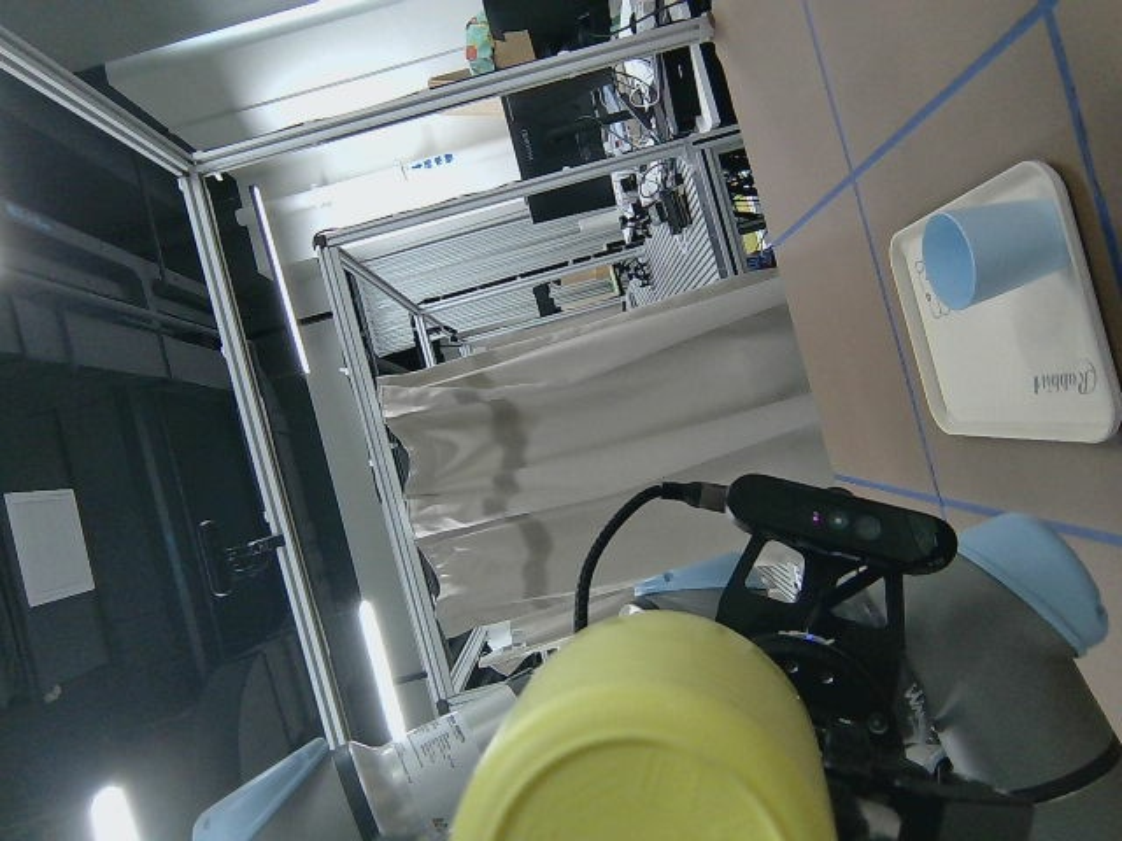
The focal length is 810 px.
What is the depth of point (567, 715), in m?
0.180
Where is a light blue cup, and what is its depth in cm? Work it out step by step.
Location: (987, 249)
Opposite edges: (978, 207), (1009, 289)
Apparent size = sqrt((1009 - 978)**2 + (289 - 207)**2) = 88 px
Real size ~ 6.5 cm
Distance from the camera = focal length * real size / apparent size = 810 * 6.5 / 88 = 59.8 cm
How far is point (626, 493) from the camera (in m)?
1.938
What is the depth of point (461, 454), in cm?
197.4
